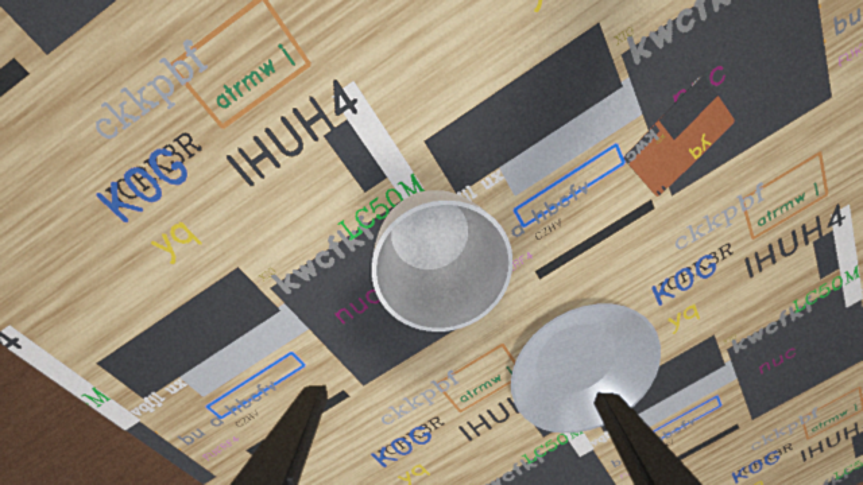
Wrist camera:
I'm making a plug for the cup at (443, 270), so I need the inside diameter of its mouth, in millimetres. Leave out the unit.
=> 83
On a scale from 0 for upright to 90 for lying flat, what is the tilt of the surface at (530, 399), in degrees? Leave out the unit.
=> 55
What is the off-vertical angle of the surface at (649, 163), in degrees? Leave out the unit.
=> 90
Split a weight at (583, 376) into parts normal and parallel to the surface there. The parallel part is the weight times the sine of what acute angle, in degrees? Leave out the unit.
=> 0
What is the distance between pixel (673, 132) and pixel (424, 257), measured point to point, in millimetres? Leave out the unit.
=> 235
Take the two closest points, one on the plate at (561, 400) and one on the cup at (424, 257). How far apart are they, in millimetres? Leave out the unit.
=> 91
